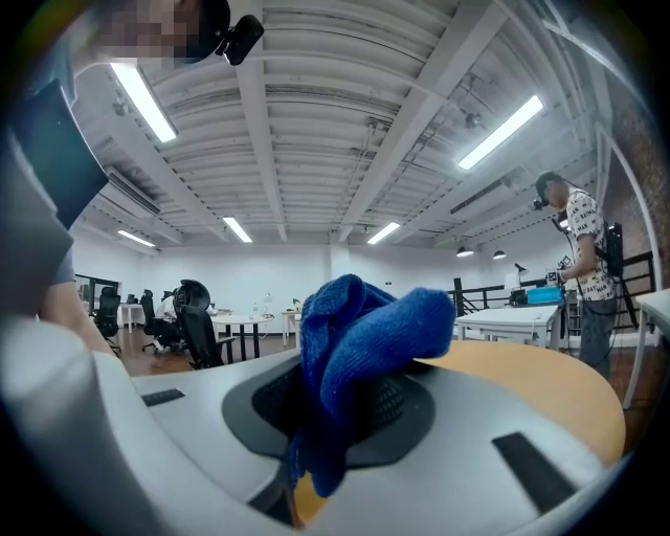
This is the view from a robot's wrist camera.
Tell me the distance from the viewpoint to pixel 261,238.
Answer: about 146.6 inches
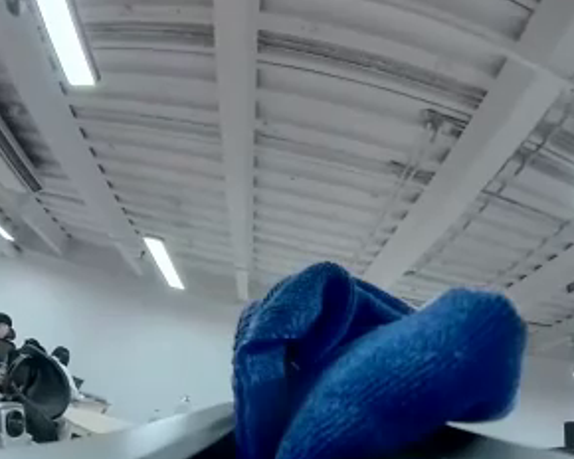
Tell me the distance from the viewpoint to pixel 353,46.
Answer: about 59.2 inches
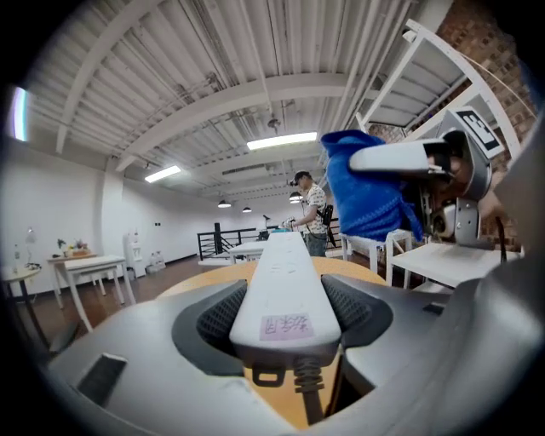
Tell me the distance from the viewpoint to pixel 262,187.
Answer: about 179.9 inches
